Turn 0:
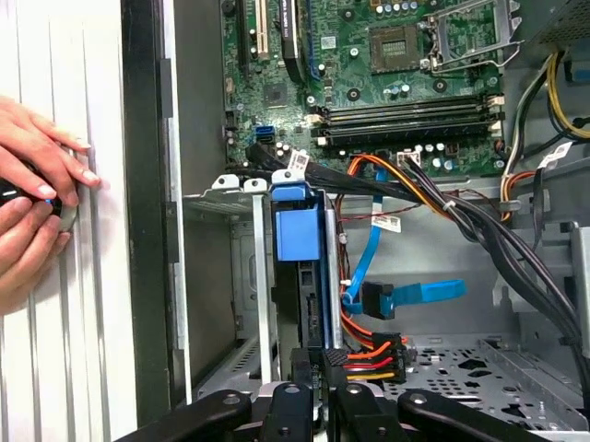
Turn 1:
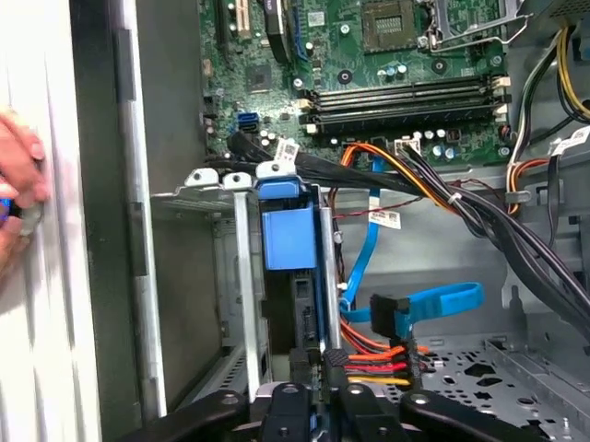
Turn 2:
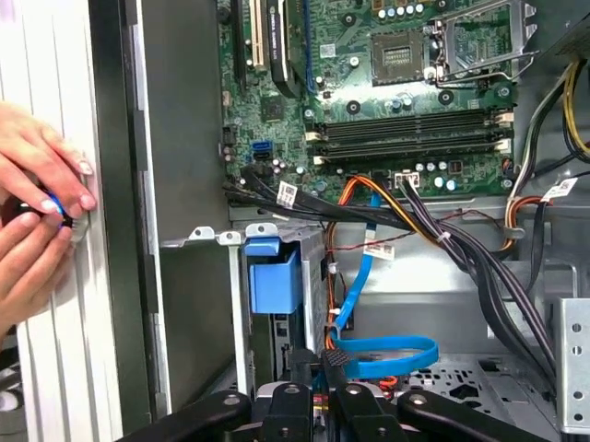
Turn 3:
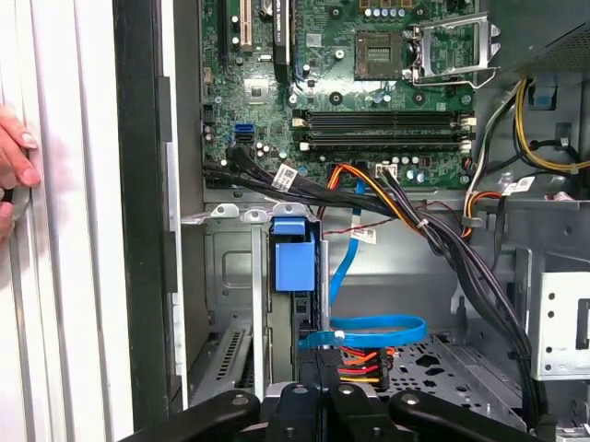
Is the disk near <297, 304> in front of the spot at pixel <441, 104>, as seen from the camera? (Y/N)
Y

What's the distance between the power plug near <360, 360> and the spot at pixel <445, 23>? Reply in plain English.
Approximately 11.6 inches.

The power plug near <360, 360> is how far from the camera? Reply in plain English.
I'd say 8.3 inches.

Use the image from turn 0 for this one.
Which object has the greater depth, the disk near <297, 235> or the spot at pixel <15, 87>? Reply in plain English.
The more distant is the spot at pixel <15, 87>.

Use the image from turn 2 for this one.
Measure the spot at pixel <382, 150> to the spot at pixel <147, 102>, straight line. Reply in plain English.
About 7.3 inches apart.

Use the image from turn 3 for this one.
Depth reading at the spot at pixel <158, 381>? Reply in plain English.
Around 7.3 inches.

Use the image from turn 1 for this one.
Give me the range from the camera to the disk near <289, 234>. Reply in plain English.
Around 6.4 inches.

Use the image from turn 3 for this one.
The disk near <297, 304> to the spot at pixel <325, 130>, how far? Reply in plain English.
Estimated: 7.0 inches.

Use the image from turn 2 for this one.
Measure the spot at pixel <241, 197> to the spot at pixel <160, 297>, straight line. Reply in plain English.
About 4.5 inches, straight-line.

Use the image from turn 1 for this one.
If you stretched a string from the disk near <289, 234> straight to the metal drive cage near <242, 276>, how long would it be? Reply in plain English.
That's roughly 1.2 inches.

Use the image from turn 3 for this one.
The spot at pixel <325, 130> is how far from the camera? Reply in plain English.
12.8 inches.

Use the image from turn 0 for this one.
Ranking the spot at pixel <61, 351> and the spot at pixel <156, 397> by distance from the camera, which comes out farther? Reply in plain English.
It's the spot at pixel <61, 351>.

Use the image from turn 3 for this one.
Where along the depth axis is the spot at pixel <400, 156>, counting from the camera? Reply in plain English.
It's 12.9 inches away.

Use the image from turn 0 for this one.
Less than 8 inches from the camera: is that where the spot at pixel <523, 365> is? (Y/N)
N

